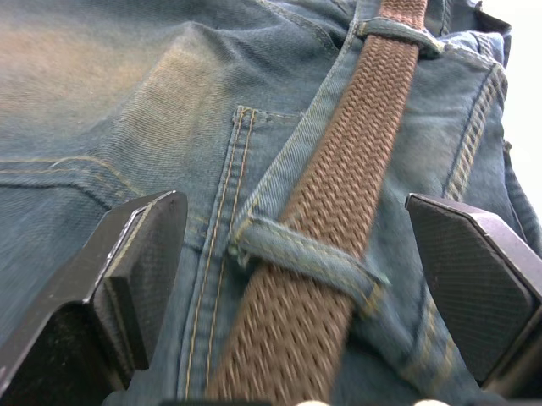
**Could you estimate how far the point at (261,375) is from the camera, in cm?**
8.7 centimetres

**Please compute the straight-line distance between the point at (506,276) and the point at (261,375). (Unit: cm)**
6.2 centimetres

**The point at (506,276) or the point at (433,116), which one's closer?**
The point at (506,276)

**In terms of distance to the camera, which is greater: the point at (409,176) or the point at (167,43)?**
The point at (167,43)

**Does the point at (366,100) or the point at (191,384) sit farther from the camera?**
The point at (366,100)

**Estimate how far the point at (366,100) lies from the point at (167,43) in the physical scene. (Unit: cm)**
11.0 centimetres

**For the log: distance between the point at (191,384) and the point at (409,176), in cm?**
11.7 centimetres

